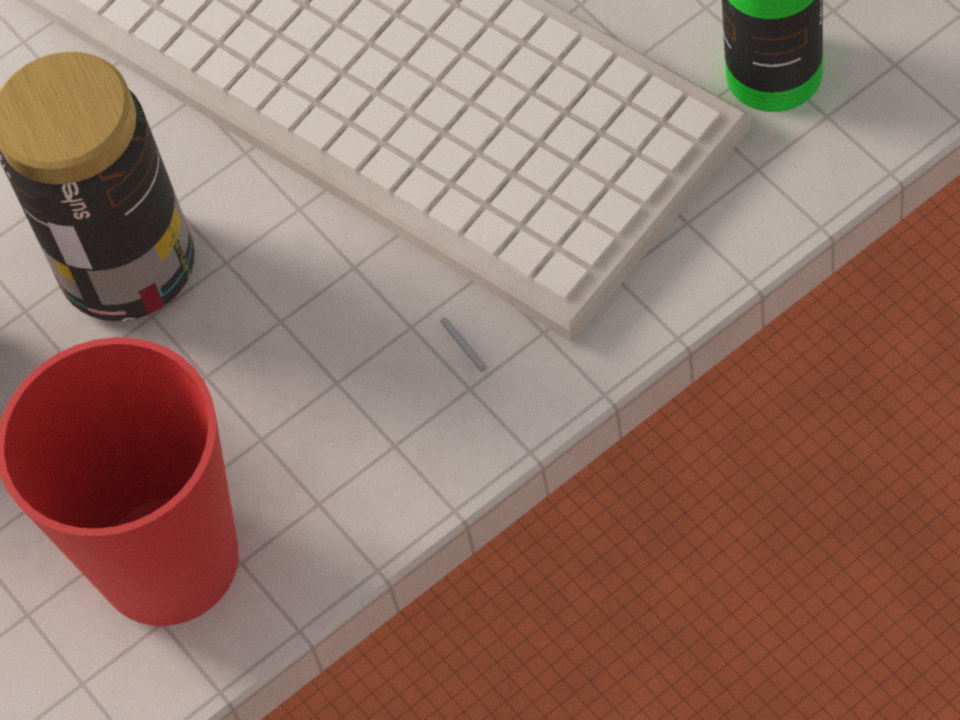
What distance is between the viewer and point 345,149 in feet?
3.882

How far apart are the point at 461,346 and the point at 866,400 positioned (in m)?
0.949

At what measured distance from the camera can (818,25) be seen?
115.2 centimetres

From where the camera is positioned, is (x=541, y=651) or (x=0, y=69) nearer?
(x=0, y=69)

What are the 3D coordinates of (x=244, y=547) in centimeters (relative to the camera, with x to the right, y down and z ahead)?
(-9.6, 7.7, 111.4)

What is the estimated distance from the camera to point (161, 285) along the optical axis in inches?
45.48

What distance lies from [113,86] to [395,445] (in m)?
0.188

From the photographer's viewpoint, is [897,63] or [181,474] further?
[897,63]

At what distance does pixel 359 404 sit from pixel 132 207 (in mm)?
127

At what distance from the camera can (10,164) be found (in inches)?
42.60

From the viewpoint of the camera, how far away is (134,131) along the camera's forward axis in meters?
1.089

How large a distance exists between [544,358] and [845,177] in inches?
6.05

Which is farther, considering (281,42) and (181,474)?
(281,42)

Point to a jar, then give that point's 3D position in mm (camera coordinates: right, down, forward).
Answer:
(94, 186), at (-153, -69, 1080)

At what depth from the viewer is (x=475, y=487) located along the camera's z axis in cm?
111.6

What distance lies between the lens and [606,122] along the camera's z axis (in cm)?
117.6

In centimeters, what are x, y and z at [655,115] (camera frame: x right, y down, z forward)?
(7.6, -10.5, 117.5)

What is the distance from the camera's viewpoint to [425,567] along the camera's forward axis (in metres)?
1.111
